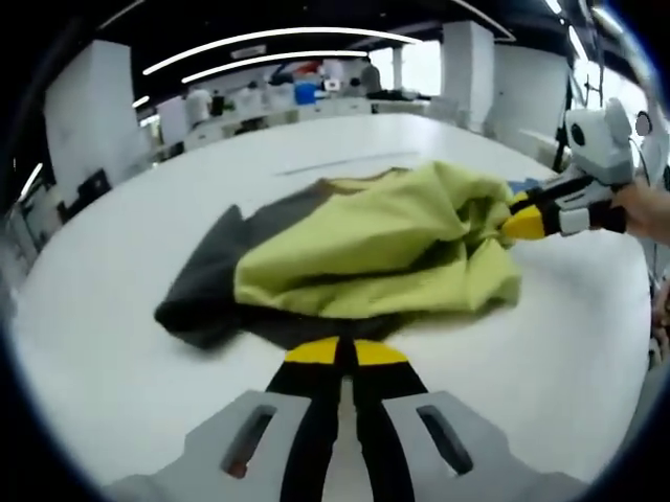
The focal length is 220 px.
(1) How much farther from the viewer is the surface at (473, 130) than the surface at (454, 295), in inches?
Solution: 104.6 in
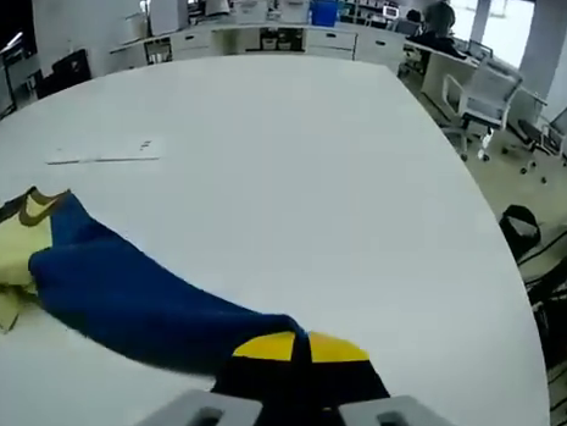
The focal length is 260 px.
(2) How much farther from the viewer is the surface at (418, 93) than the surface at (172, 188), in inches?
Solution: 102.8 in
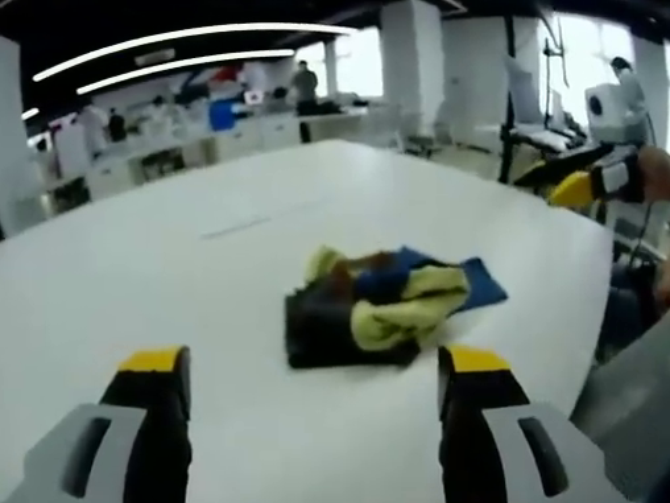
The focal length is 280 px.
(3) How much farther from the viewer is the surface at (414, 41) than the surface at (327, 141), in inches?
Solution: 76.6 in
